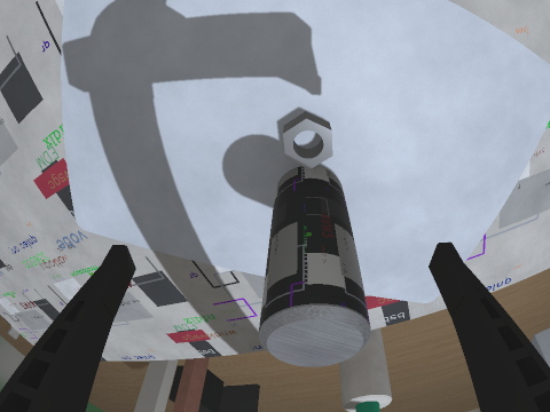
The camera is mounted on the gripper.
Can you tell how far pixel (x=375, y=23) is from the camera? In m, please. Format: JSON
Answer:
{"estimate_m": 0.169}
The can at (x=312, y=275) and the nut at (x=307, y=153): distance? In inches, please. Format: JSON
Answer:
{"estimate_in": 4.1}
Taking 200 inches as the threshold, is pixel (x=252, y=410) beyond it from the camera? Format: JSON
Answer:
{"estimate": false}
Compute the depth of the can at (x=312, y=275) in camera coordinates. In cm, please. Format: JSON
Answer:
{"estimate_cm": 13.6}
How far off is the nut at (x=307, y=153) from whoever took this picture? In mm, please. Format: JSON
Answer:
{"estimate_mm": 215}
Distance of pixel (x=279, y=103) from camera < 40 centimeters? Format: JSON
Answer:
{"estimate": true}
